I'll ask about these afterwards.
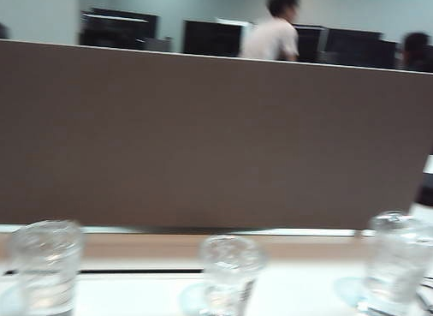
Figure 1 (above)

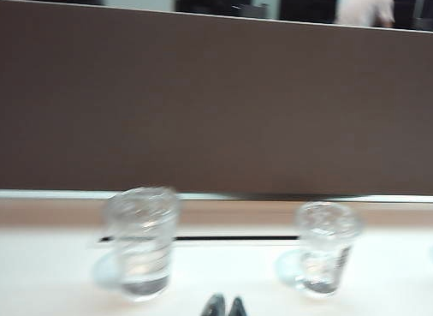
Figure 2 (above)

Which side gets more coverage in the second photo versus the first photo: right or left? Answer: left
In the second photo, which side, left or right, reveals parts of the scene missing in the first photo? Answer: left
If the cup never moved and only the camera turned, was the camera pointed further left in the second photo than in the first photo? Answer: yes
